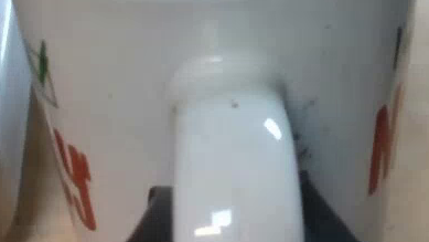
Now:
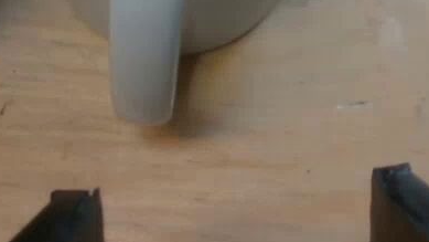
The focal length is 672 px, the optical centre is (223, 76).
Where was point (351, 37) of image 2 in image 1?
hidden
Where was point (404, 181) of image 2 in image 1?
on the gripper
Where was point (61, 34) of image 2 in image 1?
hidden
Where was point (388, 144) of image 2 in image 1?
out of view
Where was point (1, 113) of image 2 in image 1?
out of view
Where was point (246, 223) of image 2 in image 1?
out of view
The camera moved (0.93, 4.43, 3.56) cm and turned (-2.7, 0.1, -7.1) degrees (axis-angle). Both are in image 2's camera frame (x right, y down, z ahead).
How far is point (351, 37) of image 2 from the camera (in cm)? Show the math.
In image 1: hidden, so can't triangulate
Depth by eye ~ 24.2 cm
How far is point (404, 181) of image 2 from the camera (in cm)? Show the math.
In image 1: it moves with the camera, so can't triangulate
Depth by eye ~ 10.8 cm
